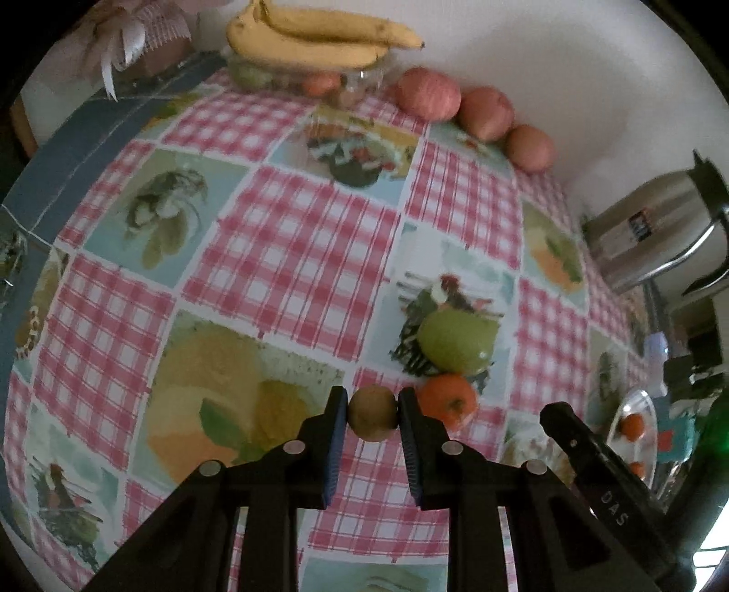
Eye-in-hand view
**What is the Euclidean distance between the spot at (x=207, y=208) and the spot at (x=444, y=478) in mm?**
214 mm.

**How far are the spot at (x=398, y=417) and the spot at (x=332, y=533) from each other in mm?**
99 mm.

**How far into the scene is the spot at (x=444, y=478), counting from the camera in mm?**
66 mm.

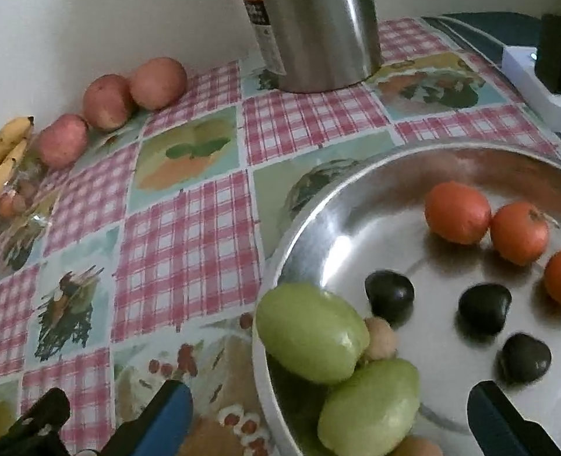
**What is the Euclidean distance between the spot at (x=313, y=250) and the spot at (x=71, y=72) in mm?**
467 mm.

**How far are the spot at (x=243, y=108) and the spot at (x=547, y=278) from each other in mm?**
314 mm.

**How far into the scene is the spot at (x=547, y=278), counting from the camera in mm?**
149 mm.

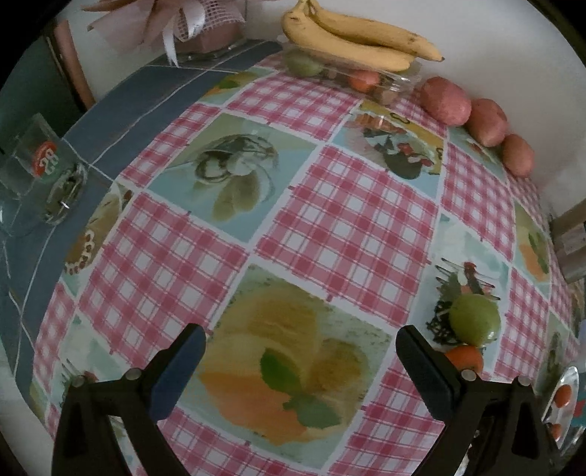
**What is the Euclidean distance between the spot at (x=338, y=330) and the spot at (x=462, y=129) in mm?**
355 mm.

**How far are the spot at (x=358, y=133) and the spot at (x=214, y=123) from each other in mm?**
149 mm.

**How far into the scene is the spot at (x=214, y=123), counting from the camera in mm?**
211 mm.

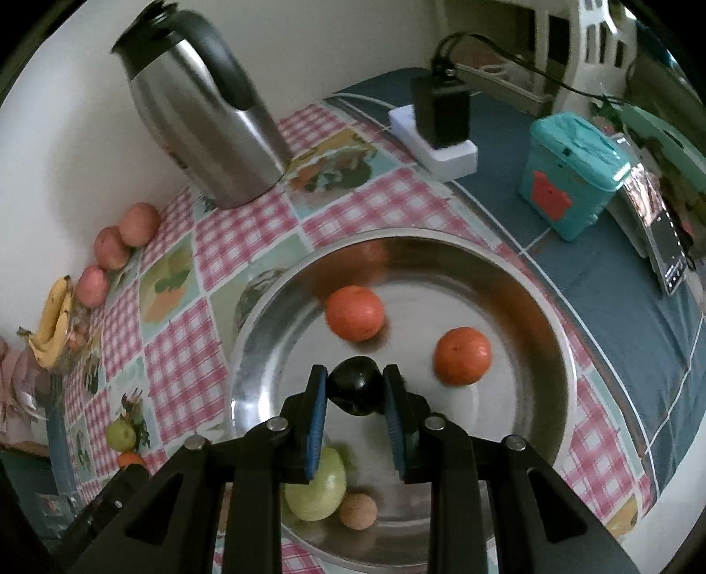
**What is the Euclidean distance between the spot at (x=193, y=144) and the spot at (x=456, y=85) in mm?**
252 mm.

**How far are the spot at (x=546, y=159) and the spot at (x=557, y=247) from each other in mm?**
77 mm.

**How far into the scene is the spot at (x=313, y=165), counting from the camera in mm?**
285 mm.

